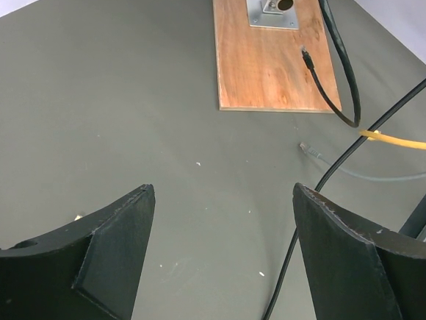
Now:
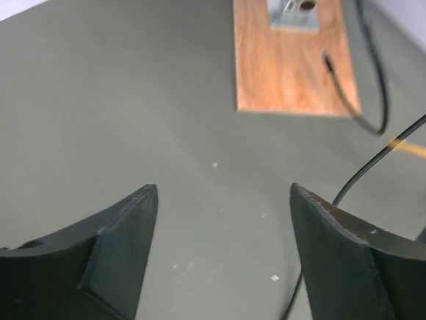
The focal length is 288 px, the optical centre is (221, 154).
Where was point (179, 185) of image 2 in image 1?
[163, 185]
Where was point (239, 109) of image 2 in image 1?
[222, 108]
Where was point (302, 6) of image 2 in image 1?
[281, 5]
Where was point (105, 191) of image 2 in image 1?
[89, 194]
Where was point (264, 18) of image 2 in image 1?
[243, 18]
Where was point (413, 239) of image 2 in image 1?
[396, 230]
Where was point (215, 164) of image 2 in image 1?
[198, 164]
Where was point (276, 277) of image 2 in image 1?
[261, 274]
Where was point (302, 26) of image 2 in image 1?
[282, 25]
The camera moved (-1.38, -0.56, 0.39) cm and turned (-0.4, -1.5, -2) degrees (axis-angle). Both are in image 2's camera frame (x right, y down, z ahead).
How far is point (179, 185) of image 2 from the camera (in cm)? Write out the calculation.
Same point in image 1: (163, 185)
Lens distortion: small
Corrected for the turn = (163, 185) rotated by (0.4, 1.5, 2) degrees = (170, 181)
Parallax in x = 170 - 179 = -9 px, too small to triangulate
Depth: about 42.9 cm
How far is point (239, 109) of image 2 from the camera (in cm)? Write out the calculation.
Same point in image 1: (222, 108)
Lens distortion: small
Corrected for the turn = (222, 108) rotated by (0.4, 1.5, 2) degrees = (231, 106)
Parallax in x = 231 - 239 = -8 px, too small to triangulate
Depth: about 47.7 cm
